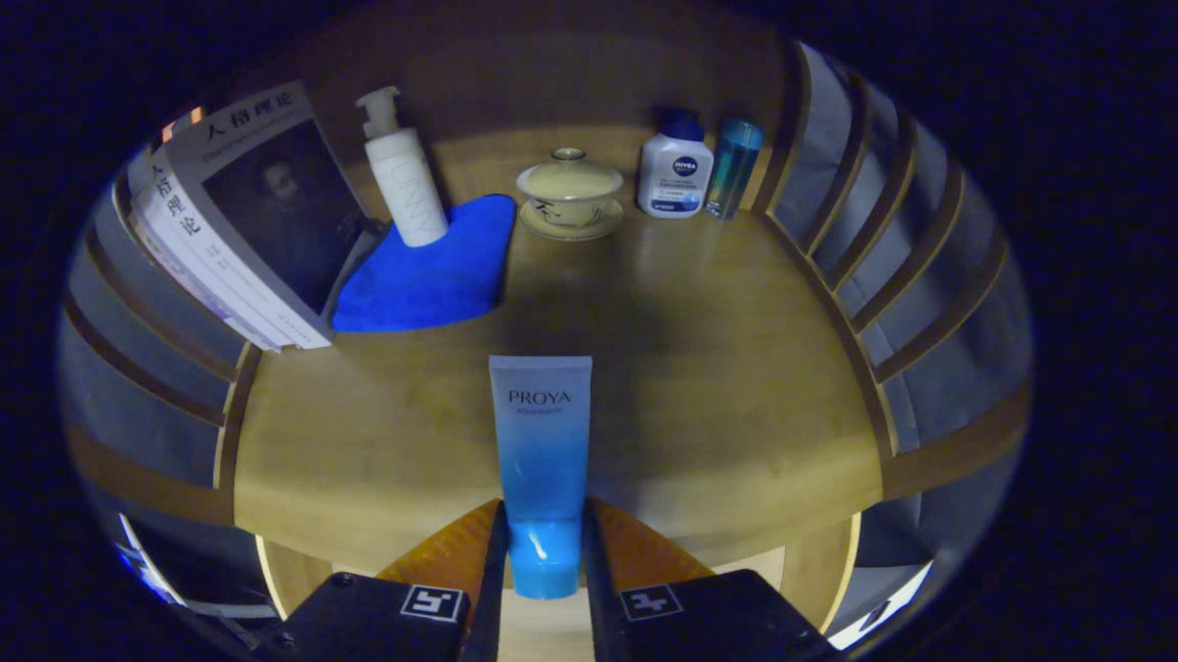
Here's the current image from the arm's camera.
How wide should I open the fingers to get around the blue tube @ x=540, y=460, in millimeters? Something like 33 mm.
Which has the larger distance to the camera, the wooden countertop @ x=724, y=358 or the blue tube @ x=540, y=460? I think the wooden countertop.
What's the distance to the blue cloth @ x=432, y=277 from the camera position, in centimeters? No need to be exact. About 22 cm.
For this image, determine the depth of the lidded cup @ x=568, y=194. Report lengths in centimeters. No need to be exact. Looks like 20 cm.
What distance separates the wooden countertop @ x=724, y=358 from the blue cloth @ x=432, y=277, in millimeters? About 215 mm apart.
